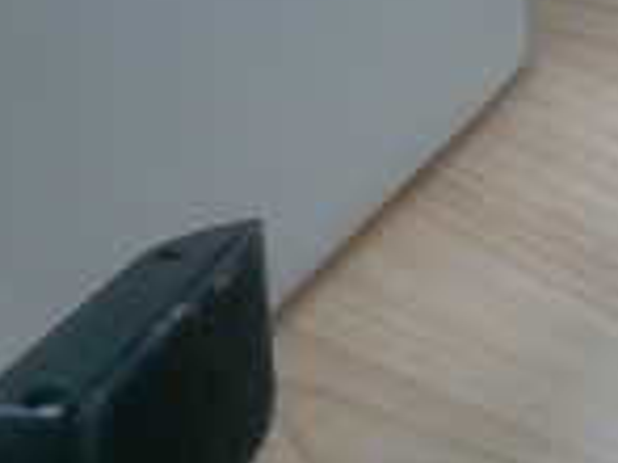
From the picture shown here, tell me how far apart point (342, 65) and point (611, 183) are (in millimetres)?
59

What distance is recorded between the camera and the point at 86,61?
12.8 cm

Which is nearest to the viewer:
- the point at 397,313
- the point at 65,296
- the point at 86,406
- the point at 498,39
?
the point at 86,406

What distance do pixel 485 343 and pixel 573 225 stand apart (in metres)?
0.032

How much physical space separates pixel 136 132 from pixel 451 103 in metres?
0.074

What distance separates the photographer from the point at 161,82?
0.138 m

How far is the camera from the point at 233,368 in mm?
88

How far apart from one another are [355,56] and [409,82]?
17mm

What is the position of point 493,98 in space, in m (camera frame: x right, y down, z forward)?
(0.042, -0.031, 0.207)

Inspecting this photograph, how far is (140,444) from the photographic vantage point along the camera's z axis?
0.072 m

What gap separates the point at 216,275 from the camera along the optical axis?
0.085 m

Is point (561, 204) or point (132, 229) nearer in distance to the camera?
point (132, 229)

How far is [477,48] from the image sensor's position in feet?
0.616

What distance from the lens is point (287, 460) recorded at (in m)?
0.155

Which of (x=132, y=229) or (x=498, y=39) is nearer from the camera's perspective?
(x=132, y=229)

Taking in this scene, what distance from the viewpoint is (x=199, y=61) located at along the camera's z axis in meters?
0.141

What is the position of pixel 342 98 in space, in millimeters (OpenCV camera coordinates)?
(6, -23, 165)
